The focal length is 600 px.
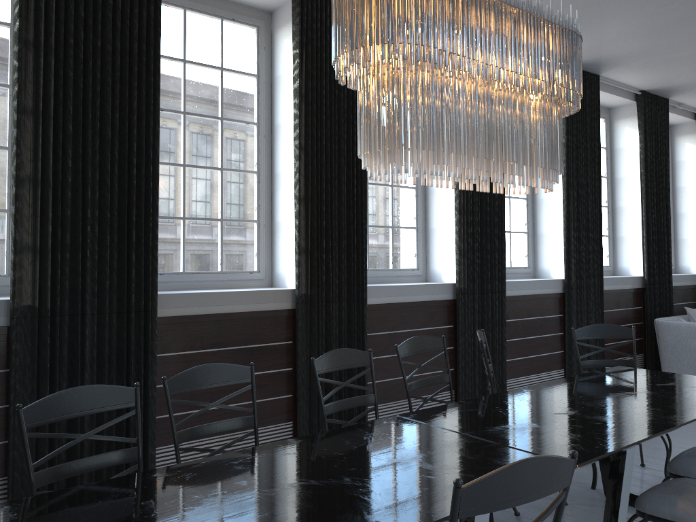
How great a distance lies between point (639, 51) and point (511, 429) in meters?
4.46

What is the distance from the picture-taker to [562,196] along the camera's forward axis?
5913 millimetres

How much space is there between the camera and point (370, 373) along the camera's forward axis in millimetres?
4352

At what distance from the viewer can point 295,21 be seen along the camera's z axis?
13.1 ft

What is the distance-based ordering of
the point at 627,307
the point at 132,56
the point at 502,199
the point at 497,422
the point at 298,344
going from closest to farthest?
the point at 497,422, the point at 132,56, the point at 298,344, the point at 502,199, the point at 627,307

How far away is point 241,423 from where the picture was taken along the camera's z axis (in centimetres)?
258

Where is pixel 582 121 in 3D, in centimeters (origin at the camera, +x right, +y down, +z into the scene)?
(235, -115, 602)

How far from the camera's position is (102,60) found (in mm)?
3242

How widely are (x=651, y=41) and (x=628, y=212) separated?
2.27 m

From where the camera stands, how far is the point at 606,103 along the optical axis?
694 cm

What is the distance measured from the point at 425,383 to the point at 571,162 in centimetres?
337

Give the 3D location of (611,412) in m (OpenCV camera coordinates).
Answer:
(1.19, 0.79, 2.72)

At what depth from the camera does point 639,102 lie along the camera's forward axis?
6802mm

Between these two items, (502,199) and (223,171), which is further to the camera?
(502,199)

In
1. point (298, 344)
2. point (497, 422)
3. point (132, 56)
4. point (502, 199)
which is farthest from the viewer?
point (502, 199)

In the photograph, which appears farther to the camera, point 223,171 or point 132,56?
point 223,171

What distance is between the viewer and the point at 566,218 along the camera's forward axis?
5817 mm

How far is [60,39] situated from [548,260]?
4721 mm

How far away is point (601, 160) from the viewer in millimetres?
7050

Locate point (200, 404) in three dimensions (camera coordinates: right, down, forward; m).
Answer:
(-0.62, 0.70, 2.52)

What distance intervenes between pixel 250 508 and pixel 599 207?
5.43 m

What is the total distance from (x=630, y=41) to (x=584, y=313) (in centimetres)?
255
